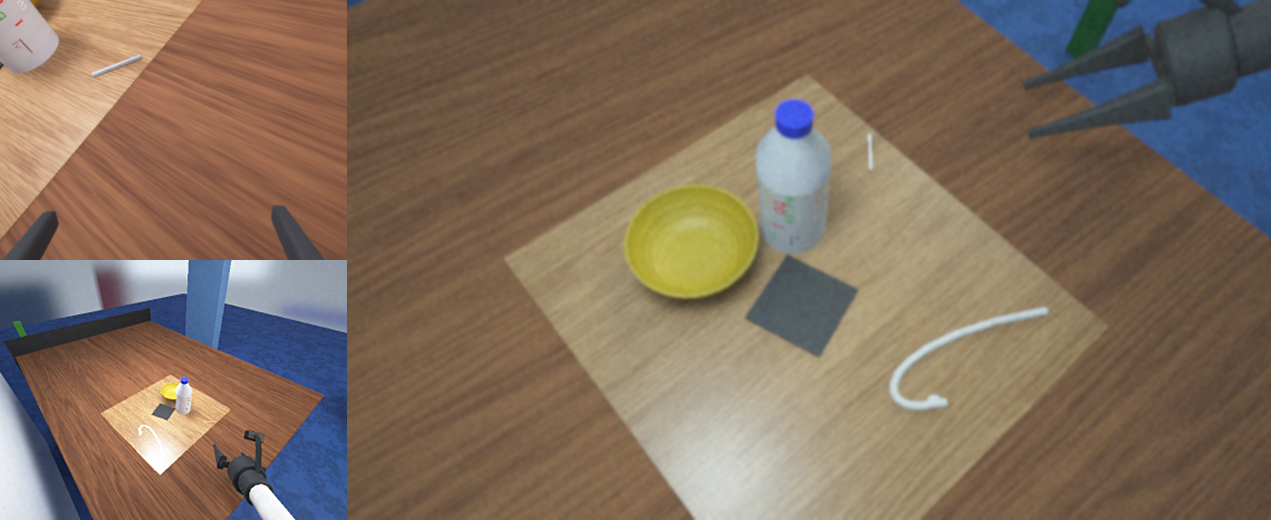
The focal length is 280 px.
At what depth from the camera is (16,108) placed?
0.876ft

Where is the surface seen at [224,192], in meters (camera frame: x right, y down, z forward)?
(0.030, 0.037, 0.165)

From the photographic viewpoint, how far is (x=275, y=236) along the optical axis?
145 mm

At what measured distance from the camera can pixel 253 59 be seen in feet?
0.695

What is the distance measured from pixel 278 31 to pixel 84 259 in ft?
0.702

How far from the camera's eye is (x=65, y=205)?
194 millimetres

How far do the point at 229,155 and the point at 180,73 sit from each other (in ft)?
0.283

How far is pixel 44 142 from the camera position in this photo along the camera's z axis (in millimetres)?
231

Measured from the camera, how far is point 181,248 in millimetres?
156

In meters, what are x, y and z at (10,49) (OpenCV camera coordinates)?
(-0.158, -0.077, 0.272)

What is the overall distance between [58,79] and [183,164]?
0.541 feet

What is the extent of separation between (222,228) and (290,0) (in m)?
0.198

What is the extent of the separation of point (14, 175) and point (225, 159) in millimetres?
165

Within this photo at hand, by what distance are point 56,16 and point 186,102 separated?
0.233 meters

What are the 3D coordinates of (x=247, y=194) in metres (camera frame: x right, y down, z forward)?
(0.043, 0.037, 0.160)

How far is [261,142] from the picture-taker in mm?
174

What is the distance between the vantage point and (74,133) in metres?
0.226

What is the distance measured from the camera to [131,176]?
0.624 feet
